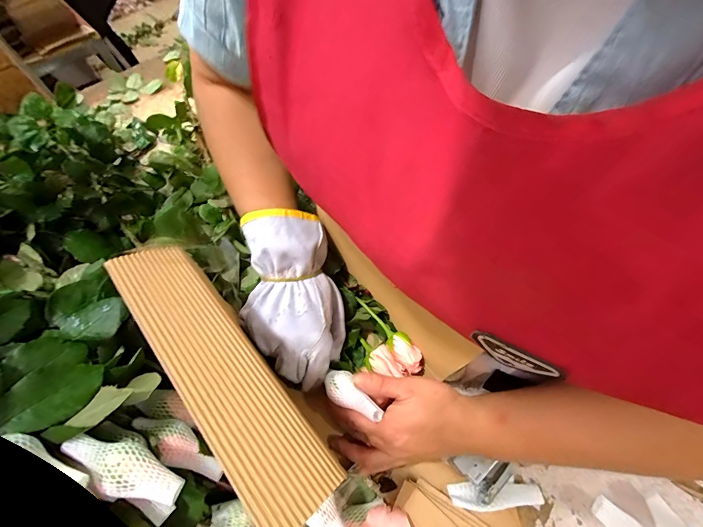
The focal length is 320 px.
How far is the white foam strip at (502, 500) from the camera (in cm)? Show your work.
Opposite edges: (450, 499), (541, 491)
Physical size ≈ 9.4 cm
Size in pixels = √((541 - 450)² + (499 - 491)²) = 91 px
Depth = focal length × physical size / size in pixels = 320 × 9.4 / 91 = 33.1 cm
